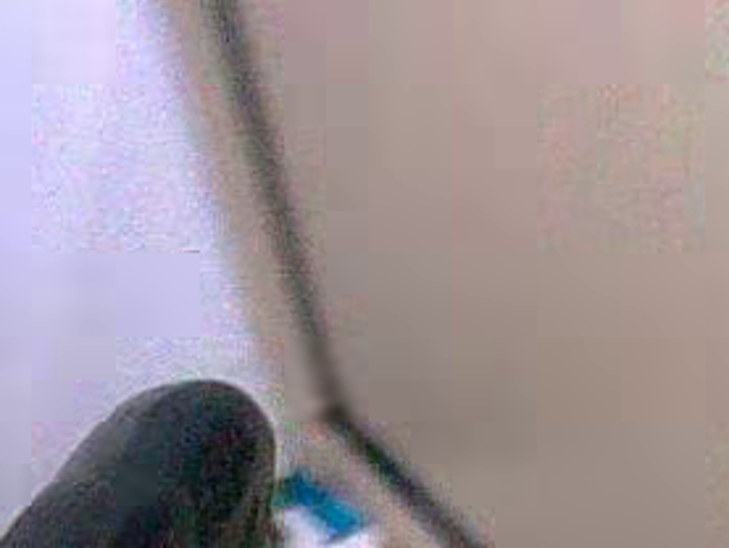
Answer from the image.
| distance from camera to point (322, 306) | 108 cm |
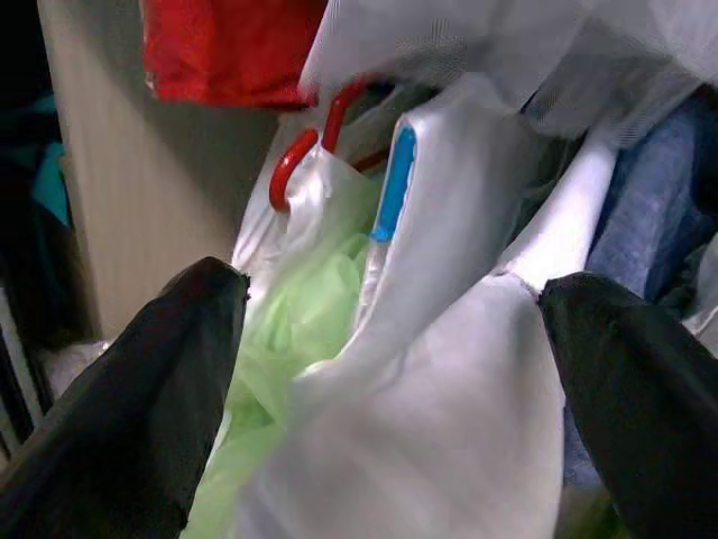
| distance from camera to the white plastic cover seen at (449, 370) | 11 cm |
